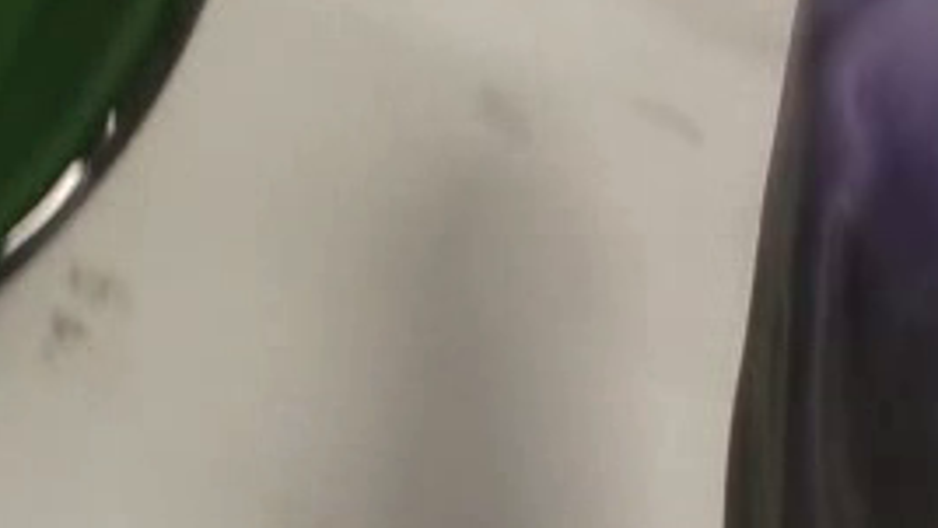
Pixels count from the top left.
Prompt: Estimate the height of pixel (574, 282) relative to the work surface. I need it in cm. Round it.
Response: 0 cm

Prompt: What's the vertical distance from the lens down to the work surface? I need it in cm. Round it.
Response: 28 cm

